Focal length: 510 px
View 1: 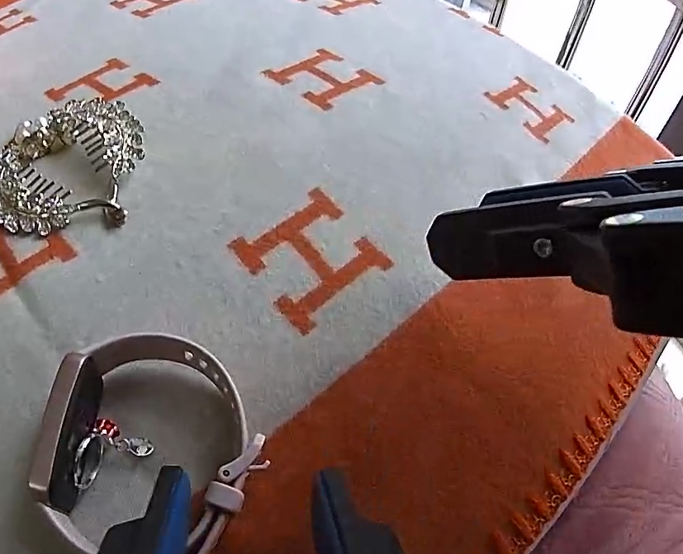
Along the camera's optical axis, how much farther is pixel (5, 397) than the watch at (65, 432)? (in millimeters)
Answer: 21
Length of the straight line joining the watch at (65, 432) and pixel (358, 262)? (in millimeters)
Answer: 112
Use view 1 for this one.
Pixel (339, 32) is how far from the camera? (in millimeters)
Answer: 281
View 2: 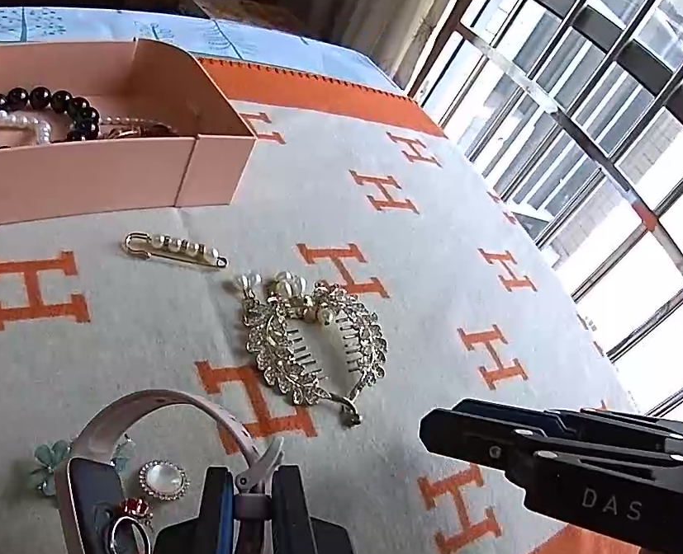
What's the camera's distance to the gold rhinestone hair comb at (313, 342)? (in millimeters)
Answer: 253
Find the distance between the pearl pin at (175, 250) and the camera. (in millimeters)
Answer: 250
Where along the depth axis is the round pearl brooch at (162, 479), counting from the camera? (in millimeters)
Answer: 171
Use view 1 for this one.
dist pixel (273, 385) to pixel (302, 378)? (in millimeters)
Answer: 9
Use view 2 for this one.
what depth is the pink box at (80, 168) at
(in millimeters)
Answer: 219
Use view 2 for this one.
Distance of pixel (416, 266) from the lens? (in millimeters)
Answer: 343
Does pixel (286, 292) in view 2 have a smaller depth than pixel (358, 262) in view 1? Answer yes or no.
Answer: No
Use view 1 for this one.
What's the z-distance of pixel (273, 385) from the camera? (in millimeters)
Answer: 149
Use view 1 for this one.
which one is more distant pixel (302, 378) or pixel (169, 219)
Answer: pixel (169, 219)
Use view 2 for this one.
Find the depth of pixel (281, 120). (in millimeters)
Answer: 399
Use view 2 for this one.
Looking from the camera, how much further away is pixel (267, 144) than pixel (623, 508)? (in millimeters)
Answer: 244
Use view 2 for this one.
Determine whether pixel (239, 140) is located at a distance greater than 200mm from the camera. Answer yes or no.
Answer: Yes
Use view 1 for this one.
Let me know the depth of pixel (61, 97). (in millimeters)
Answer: 220
